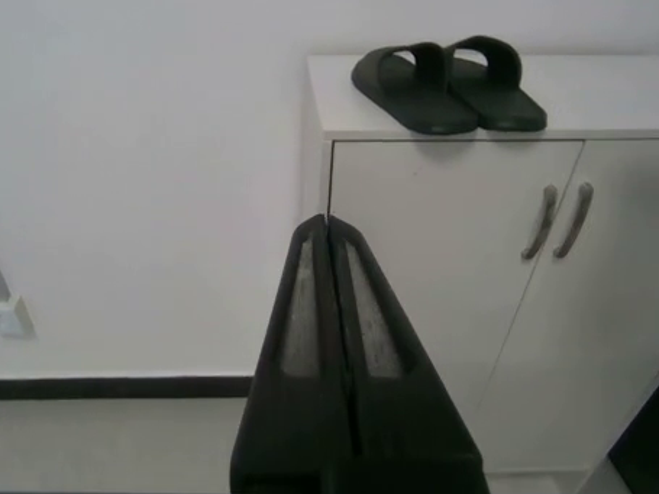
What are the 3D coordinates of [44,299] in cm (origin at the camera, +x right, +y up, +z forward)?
(-58.3, -10.6, 90.4)

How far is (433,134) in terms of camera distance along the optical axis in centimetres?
45.9

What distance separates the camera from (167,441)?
3.374 feet

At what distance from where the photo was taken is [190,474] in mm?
989

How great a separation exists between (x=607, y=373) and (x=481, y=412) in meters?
0.20

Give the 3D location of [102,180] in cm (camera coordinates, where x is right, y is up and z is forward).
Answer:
(-39.3, 11.5, 77.5)

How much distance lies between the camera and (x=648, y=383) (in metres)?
0.79

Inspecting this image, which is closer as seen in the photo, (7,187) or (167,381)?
(7,187)

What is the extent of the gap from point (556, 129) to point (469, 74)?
5.22 inches

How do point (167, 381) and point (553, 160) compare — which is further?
point (167, 381)

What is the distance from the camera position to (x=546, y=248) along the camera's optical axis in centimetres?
59.5

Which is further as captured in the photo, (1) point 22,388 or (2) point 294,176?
(1) point 22,388

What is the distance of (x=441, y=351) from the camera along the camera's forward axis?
69.4 centimetres

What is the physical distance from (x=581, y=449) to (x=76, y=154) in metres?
1.05

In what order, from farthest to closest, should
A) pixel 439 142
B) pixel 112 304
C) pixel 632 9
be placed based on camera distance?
pixel 112 304, pixel 632 9, pixel 439 142

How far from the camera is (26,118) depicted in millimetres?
700

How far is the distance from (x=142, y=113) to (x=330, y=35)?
316 millimetres

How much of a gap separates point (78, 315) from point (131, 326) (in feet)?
0.36

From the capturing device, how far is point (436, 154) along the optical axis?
1.605ft

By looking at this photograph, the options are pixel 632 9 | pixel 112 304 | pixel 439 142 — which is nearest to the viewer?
pixel 439 142

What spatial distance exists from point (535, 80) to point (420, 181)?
25.5 centimetres

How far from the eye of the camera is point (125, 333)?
985 millimetres

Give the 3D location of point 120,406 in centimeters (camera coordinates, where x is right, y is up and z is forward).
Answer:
(-49.6, -37.8, 106.7)
